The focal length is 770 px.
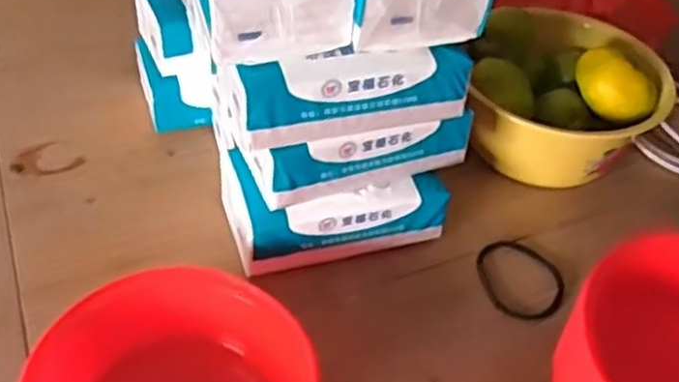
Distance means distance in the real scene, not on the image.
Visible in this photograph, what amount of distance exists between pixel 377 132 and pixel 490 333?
16.7 cm

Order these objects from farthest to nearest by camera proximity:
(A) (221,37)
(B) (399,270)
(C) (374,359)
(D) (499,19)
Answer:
1. (D) (499,19)
2. (B) (399,270)
3. (C) (374,359)
4. (A) (221,37)

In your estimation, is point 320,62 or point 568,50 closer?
point 320,62

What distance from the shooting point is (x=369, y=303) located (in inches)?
23.04

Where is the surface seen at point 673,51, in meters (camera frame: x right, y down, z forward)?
(0.355, -0.149, 0.827)

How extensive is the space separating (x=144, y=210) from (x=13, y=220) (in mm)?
102

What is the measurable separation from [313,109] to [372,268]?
0.540 feet

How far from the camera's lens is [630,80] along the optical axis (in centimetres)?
63.4

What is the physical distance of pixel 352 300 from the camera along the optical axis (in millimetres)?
583

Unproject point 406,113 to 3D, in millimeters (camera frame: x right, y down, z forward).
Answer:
(45, -53, 524)

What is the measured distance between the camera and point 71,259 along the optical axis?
58.5cm

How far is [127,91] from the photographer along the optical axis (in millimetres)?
723

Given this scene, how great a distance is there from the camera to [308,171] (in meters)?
0.532

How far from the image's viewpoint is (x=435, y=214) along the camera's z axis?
0.594m

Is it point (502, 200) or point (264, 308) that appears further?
point (502, 200)

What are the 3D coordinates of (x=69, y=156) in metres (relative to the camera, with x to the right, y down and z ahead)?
(-0.235, -0.030, 0.663)

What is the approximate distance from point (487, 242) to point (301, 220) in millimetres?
166

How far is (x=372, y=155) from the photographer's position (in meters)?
0.548

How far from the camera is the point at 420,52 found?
0.506 m

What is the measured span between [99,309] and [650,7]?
0.604 m

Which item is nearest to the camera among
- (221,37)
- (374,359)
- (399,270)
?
(221,37)

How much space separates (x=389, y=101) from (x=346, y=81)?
0.037 meters

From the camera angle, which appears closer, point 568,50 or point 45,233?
point 45,233
